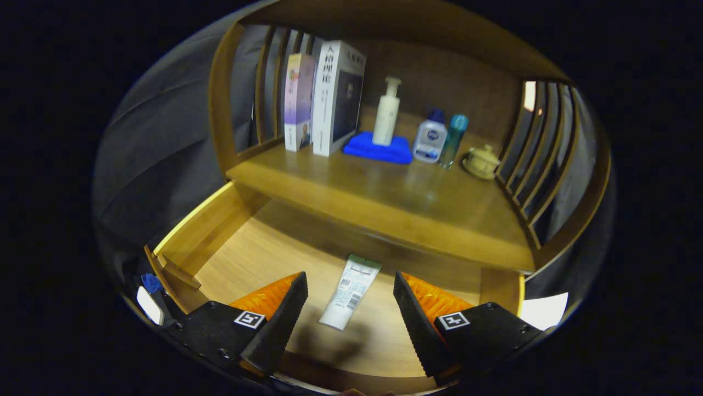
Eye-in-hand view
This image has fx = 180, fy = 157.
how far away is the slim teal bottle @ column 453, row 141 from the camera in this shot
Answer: 273 mm.
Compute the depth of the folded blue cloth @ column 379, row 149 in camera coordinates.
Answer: 271 mm.
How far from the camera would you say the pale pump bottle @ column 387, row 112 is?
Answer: 278 mm.
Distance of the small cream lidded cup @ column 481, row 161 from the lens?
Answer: 282 mm.
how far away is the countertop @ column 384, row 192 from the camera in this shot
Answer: 200 mm.
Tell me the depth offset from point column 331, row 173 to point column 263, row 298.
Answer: -137 mm.
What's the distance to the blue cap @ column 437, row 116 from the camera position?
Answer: 262 mm.
